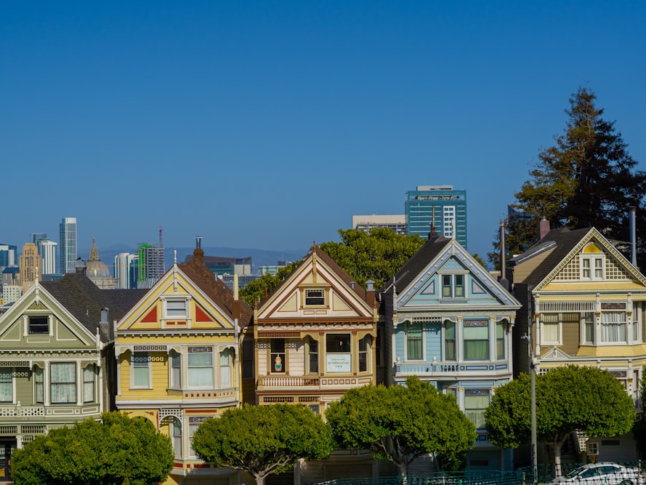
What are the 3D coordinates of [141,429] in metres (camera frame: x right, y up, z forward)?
(-7.42, -7.62, 40.74)

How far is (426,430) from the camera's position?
1602 inches

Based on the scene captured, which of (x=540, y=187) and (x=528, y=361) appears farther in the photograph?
(x=540, y=187)

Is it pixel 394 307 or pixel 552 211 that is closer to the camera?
pixel 394 307

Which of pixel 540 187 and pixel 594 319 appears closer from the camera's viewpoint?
pixel 594 319

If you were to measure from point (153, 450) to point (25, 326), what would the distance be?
9.28 metres

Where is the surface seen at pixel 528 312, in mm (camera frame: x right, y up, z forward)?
(9519, -3230, 46384)

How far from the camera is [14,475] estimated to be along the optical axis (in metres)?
40.1

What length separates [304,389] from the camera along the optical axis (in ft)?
150

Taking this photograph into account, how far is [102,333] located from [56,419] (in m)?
4.41

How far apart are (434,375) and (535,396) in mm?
5350

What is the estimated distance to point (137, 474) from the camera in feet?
131

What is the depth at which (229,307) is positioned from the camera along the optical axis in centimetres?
4705

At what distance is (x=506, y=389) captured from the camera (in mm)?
43054

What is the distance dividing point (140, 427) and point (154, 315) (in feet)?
20.0

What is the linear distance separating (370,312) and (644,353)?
13.1 metres

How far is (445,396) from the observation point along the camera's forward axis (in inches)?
1678

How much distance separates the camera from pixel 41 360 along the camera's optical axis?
45.0 meters

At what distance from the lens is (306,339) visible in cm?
4640

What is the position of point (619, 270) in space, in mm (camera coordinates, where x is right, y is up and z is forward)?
(13826, -1288, 46773)

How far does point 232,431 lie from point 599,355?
17557mm
